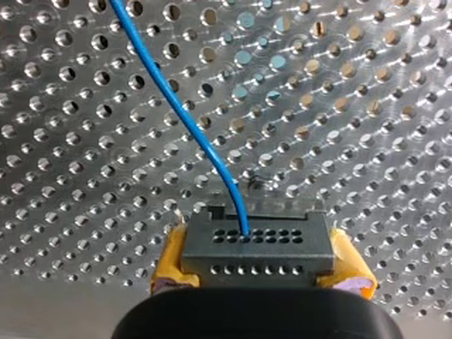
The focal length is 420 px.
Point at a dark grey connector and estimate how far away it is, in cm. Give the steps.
Position in the image: (257, 245)
Edges: (181, 245), (331, 245)
Size in pixels = 331 − 181 = 150 px
Physical size ≈ 4.1 cm
Distance from the camera = focal length × physical size / size in pixels = 420 × 4.1 / 150 = 11.5 cm
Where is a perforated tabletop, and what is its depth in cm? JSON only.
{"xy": [410, 141], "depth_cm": 26.2}
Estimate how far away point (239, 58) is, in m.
0.242
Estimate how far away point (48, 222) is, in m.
0.295
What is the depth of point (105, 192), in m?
0.284
